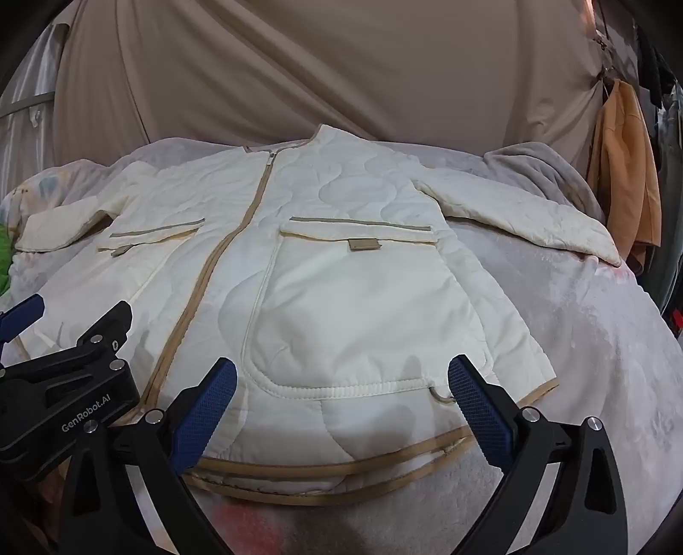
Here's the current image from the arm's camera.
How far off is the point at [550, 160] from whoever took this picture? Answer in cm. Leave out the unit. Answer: 43.2
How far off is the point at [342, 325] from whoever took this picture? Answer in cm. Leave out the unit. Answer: 16.0
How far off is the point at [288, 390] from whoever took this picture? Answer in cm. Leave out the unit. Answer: 13.1
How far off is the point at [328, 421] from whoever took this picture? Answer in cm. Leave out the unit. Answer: 11.9
